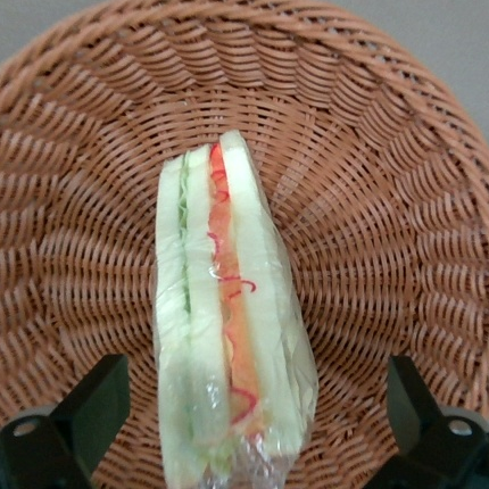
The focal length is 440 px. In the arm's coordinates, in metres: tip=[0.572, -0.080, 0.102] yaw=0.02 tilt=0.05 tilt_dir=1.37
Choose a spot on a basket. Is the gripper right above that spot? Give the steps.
Basket: pixel (405, 228)
Where the gripper would land: (261, 363)
Offset right in the picture ≈ 0.078 m
Offset up in the picture ≈ 0.036 m
Picture right, in the arm's axes = (cos(yaw), sin(yaw)) = (cos(0.02), sin(0.02)) = (1.000, 0.020)
Picture up, in the arm's axes = (-sin(yaw), cos(yaw)) = (-0.020, 1.000)
Move = offset right × picture right + offset up × picture up = 0.078 × (1.000, 0.020) + 0.036 × (-0.020, 1.000) = (0.077, 0.038) m
New position = tip + move = (0.572, -0.080) + (0.077, 0.038) = (0.649, -0.042) m
Distance to move = √(0.077² + 0.038²) = 0.086 m
Lined up (within 0.02 m)? 0.086 ≥ 0.02, so no
